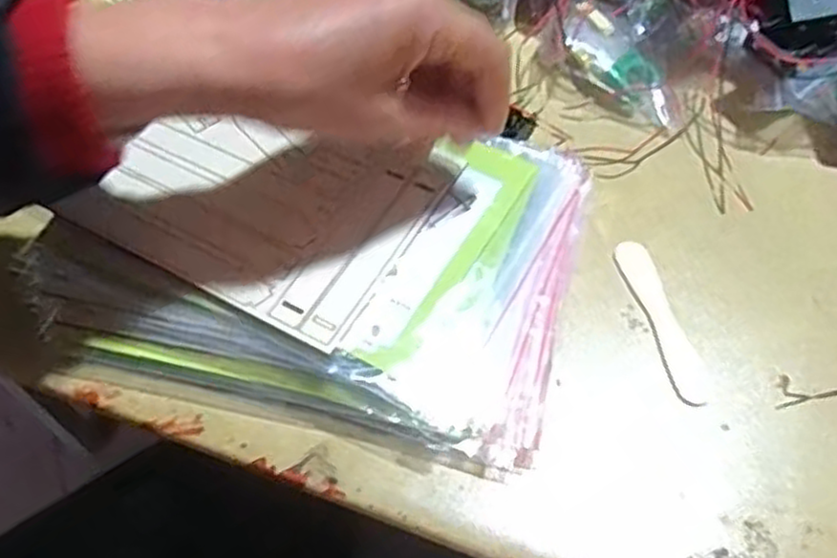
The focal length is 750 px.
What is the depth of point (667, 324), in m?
0.36
